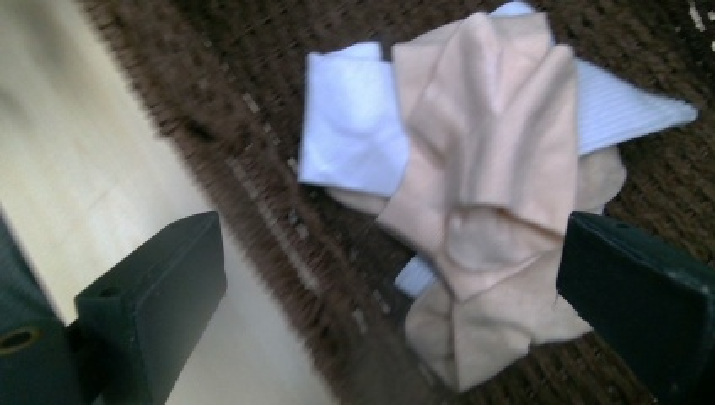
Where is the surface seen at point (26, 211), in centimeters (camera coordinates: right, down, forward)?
(-23.2, 0.7, 25.5)

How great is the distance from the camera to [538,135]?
0.579 ft

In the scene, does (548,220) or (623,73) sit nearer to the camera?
(548,220)

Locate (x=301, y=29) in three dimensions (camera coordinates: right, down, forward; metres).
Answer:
(-0.036, -0.112, 0.237)

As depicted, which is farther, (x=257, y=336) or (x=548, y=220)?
(x=257, y=336)

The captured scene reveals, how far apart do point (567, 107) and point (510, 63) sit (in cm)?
3.6

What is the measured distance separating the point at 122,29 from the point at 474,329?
0.684ft

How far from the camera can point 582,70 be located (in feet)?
0.633

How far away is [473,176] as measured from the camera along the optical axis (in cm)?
17.6

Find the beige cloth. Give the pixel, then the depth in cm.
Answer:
[491,169], 16.7 cm

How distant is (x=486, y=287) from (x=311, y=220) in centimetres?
9.9

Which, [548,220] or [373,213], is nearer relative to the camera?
[548,220]

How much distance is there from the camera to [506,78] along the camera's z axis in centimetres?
18.5

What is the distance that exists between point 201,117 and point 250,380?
171 millimetres

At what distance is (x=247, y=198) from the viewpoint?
0.147 meters

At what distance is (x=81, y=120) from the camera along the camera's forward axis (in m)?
0.255

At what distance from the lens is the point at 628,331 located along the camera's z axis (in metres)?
0.074

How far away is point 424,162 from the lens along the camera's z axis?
209 millimetres
